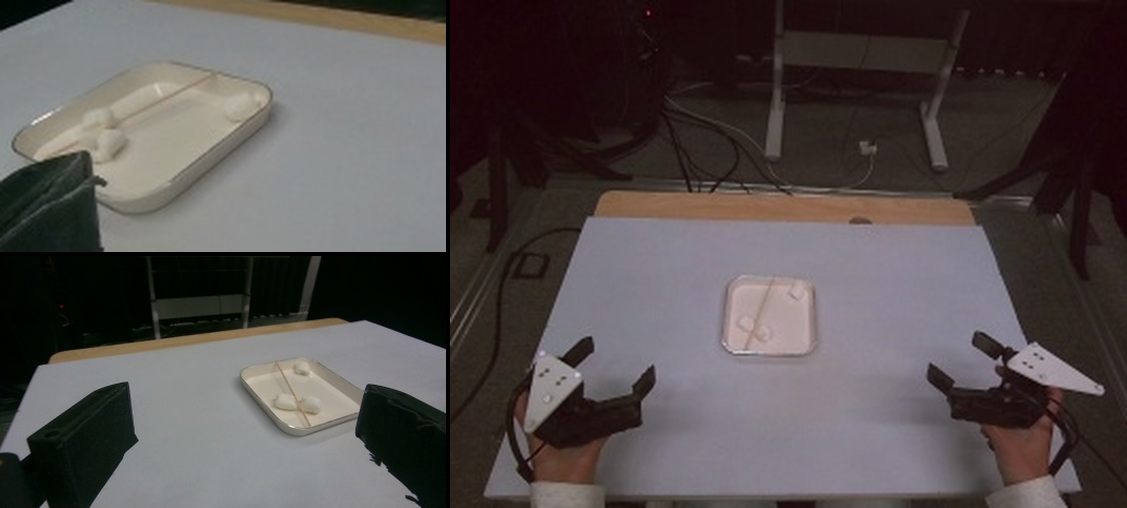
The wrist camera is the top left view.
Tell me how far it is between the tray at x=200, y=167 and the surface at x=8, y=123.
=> The vector from the tray at x=200, y=167 to the surface at x=8, y=123 has a length of 20.9 centimeters.
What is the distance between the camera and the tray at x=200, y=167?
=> Along the camera's viewing axis, the tray at x=200, y=167 is 31.9 centimeters out.
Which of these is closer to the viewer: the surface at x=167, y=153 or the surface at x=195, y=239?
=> Between the surface at x=167, y=153 and the surface at x=195, y=239, the one that comes first in depth is the surface at x=195, y=239.
